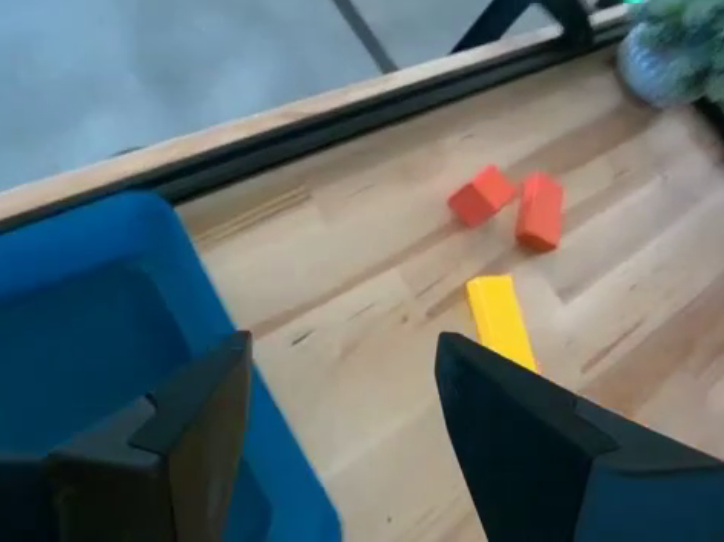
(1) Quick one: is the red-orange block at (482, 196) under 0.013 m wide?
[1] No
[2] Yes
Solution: 1
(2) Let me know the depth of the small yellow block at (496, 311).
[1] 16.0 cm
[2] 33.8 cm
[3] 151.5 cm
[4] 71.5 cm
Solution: 2
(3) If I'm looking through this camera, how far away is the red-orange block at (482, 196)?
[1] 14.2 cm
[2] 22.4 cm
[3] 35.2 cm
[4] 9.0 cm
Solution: 3
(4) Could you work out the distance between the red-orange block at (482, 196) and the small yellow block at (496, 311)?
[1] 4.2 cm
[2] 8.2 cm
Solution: 2
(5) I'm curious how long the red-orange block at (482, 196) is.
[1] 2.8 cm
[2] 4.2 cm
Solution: 2
